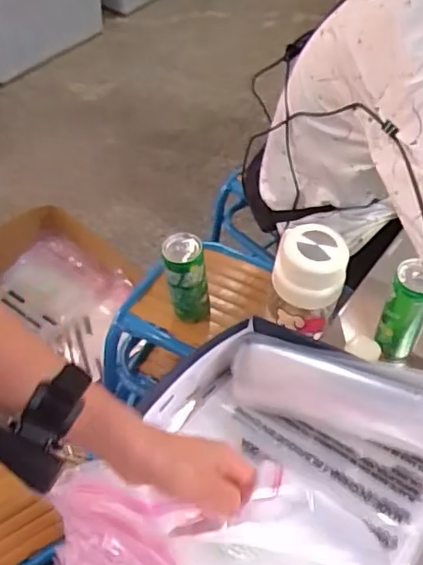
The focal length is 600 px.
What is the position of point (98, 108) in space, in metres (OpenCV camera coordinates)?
(-0.422, -0.651, 2.317)

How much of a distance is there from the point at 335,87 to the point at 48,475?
663 mm

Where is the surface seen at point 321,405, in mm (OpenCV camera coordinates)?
(122, 136, 648)

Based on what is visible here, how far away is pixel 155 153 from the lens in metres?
2.17

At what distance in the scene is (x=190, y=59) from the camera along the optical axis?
2.37 meters

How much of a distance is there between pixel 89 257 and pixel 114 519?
1.24 metres

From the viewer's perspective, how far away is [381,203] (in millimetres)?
1054

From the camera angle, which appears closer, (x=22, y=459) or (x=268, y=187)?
(x=22, y=459)

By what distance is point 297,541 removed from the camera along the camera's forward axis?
50.8 centimetres

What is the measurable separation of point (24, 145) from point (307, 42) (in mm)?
1667

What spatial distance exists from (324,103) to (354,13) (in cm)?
12.9

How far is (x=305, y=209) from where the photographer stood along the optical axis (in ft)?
3.53

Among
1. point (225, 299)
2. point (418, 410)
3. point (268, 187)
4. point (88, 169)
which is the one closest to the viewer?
point (418, 410)

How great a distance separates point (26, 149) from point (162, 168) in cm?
58.1

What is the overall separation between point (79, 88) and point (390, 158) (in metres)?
1.85

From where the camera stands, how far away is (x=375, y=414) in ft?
2.02

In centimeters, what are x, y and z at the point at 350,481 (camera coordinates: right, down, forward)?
(14.6, 20.9, 60.9)

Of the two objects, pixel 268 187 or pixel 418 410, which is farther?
pixel 268 187

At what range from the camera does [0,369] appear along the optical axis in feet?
1.47

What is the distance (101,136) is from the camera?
2.27m

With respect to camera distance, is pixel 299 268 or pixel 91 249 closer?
pixel 299 268

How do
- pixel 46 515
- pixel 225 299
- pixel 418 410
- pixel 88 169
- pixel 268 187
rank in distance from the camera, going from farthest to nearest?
1. pixel 88 169
2. pixel 268 187
3. pixel 225 299
4. pixel 46 515
5. pixel 418 410

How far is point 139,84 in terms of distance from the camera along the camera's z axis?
2319 millimetres
